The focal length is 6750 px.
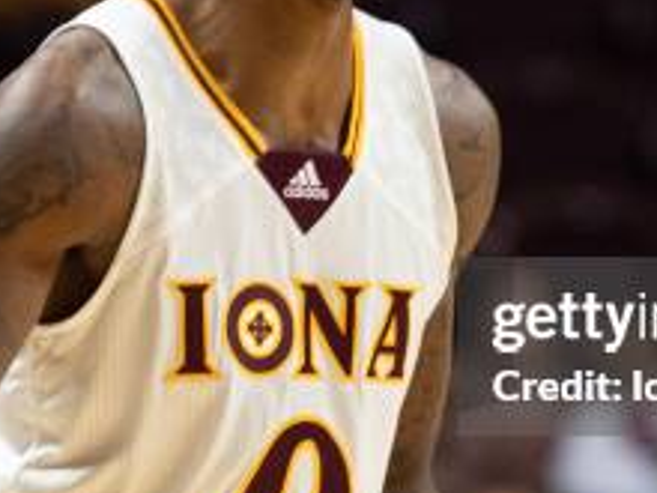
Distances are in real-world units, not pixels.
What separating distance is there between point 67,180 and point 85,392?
32cm

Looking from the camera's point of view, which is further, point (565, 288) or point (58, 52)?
point (565, 288)

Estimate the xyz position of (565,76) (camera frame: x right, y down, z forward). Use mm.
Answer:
(613, -440, 17452)

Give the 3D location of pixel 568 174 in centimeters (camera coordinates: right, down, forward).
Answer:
(61, -18, 1714)

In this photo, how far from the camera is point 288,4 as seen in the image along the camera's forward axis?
7169 mm

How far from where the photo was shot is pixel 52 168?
671cm

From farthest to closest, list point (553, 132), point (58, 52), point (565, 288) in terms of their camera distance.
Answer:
1. point (553, 132)
2. point (565, 288)
3. point (58, 52)

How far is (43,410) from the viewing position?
7.03 metres

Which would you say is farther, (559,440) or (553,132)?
(553,132)

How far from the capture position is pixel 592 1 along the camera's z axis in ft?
59.4

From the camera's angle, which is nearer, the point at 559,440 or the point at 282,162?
the point at 282,162

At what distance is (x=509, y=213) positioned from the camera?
51.6 ft

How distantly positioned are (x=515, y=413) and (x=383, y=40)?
486 centimetres

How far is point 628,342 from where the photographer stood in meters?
11.3

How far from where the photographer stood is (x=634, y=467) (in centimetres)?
1443

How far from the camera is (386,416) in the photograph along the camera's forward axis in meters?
7.21

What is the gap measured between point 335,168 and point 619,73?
36.2ft

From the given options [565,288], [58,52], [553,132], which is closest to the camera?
[58,52]

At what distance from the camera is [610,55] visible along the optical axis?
1817cm

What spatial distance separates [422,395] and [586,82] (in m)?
9.95

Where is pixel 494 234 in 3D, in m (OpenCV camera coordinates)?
(0.37, -0.03, 14.97)

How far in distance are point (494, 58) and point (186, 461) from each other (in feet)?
35.6

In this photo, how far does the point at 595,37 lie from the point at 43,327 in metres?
11.2
